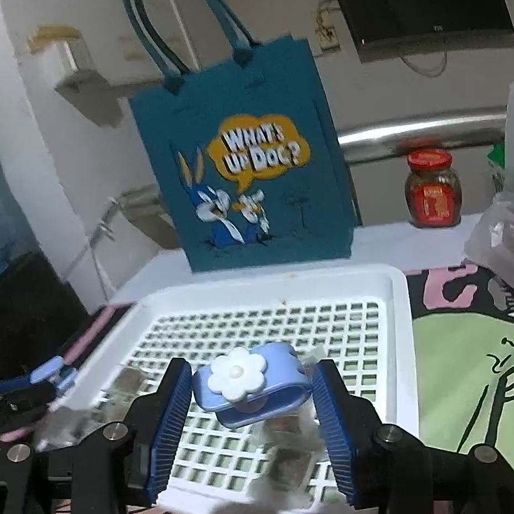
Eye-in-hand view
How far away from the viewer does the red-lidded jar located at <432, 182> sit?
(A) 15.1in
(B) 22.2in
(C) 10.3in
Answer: (A)
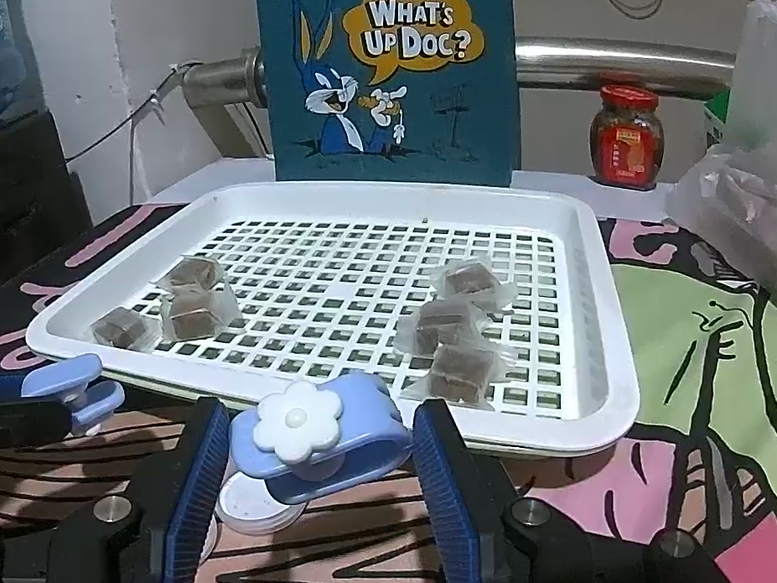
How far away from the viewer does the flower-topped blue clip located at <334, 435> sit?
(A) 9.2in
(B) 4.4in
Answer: (B)
